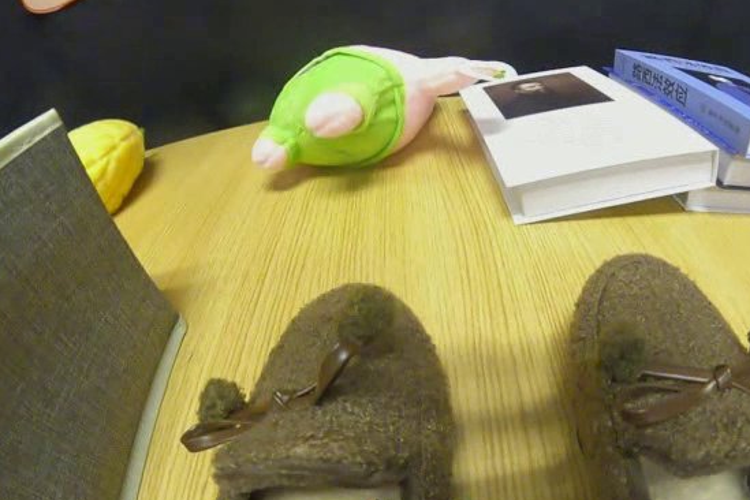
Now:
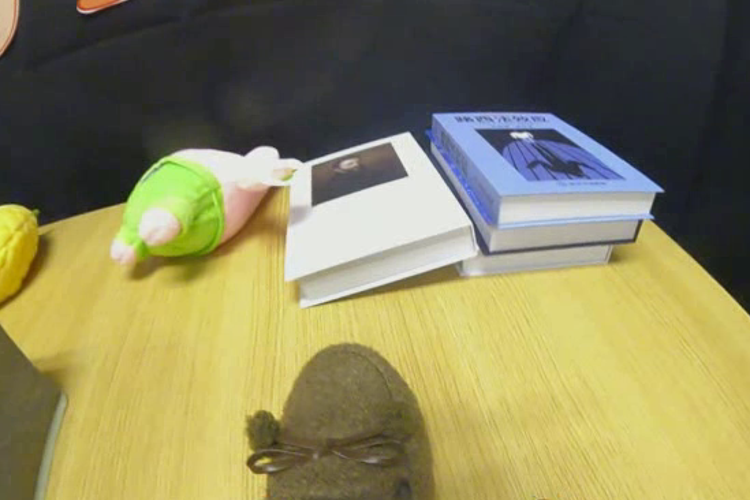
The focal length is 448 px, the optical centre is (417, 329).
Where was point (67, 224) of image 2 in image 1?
[175, 147]
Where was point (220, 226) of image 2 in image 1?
[398, 129]
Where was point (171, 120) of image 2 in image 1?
[297, 49]
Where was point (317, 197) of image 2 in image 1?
[507, 112]
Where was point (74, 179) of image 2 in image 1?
[181, 106]
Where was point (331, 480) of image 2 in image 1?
[744, 422]
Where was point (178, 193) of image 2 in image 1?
[356, 81]
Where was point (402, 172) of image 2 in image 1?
[603, 97]
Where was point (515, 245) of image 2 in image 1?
[746, 181]
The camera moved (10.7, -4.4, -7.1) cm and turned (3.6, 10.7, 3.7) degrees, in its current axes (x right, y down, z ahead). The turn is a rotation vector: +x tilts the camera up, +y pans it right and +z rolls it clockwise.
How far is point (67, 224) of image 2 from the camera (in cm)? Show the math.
In image 1: (175, 147)
Lens distortion: too large to triangulate
Estimated depth ≈ 55.6 cm
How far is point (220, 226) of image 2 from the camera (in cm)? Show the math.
In image 1: (398, 129)
Lens distortion: too large to triangulate
Estimated depth ≈ 40.3 cm
